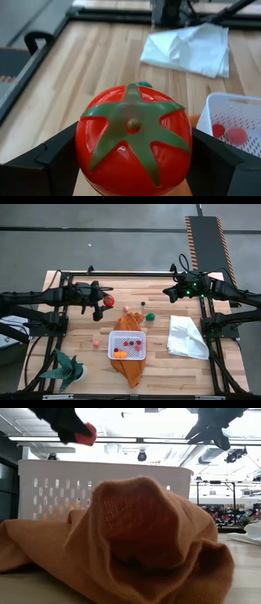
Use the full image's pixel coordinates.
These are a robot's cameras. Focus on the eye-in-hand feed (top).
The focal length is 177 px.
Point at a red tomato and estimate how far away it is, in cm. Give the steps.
Pixel: (133, 142)
Edges: (75, 139), (192, 139)
Size in the image = 192 - 75 = 117 px
True size ~ 5.2 cm
Distance from the camera = focal length * true size / size in the image = 177 * 5.2 / 117 = 7.9 cm
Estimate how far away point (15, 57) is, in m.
1.928
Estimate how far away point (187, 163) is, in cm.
7.5
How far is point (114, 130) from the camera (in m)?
0.074
